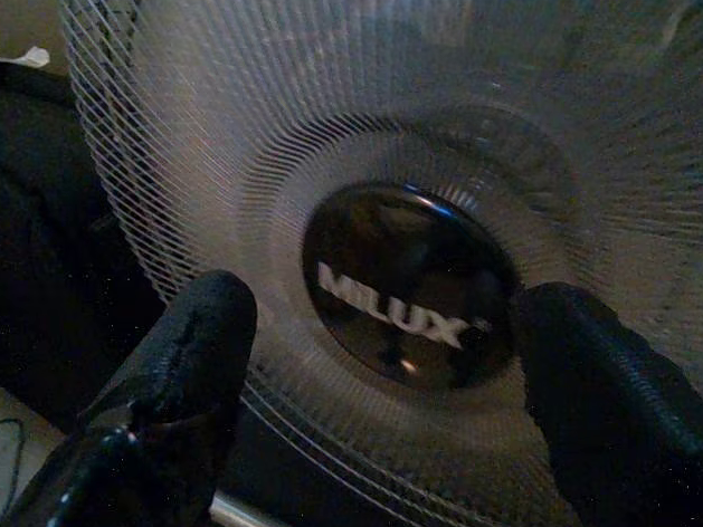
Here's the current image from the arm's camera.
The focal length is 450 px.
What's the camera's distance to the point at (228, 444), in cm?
Approx. 7.8 cm.
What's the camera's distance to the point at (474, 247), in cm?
Approx. 13.0 cm.
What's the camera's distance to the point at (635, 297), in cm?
Approx. 13.0 cm.
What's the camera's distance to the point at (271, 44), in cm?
Approx. 16.0 cm.
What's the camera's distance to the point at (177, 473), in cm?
Approx. 6.2 cm.
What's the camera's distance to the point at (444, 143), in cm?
Approx. 14.2 cm.
